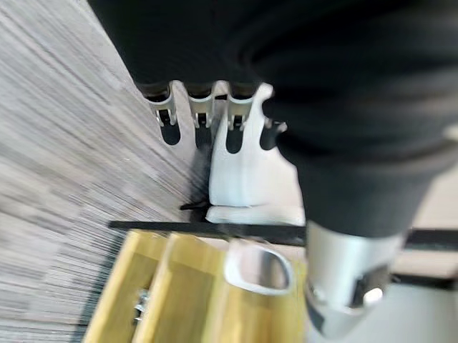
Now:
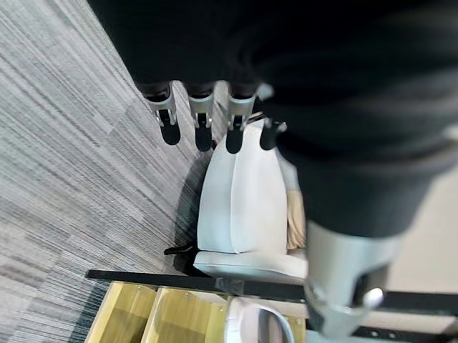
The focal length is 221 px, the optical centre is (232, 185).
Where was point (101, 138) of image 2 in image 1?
[111, 96]
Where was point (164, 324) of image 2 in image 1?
[176, 264]
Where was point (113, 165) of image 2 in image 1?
[124, 124]
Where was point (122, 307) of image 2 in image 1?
[140, 252]
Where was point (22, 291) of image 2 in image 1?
[52, 237]
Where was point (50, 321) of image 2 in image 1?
[79, 263]
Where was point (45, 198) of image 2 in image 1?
[63, 155]
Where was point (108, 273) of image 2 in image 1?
[126, 223]
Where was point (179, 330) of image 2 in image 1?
[190, 273]
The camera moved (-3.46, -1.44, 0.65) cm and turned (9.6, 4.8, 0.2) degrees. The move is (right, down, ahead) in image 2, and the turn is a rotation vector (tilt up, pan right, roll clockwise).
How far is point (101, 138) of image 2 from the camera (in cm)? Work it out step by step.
Match in image 1: (111, 96)
Lens distortion: small
Corrected for the turn = (111, 96) rotated by (-9.6, -4.8, -0.2) degrees = (93, 134)
Disparity in x = 93 - 101 = -8 px, too small to triangulate
Depth ≈ 74.9 cm
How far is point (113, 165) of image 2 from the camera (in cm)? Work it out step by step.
Match in image 1: (124, 124)
Lens distortion: small
Corrected for the turn = (124, 124) rotated by (-9.6, -4.8, -0.2) degrees = (104, 161)
Disparity in x = 104 - 113 = -9 px, too small to triangulate
Depth ≈ 77.2 cm
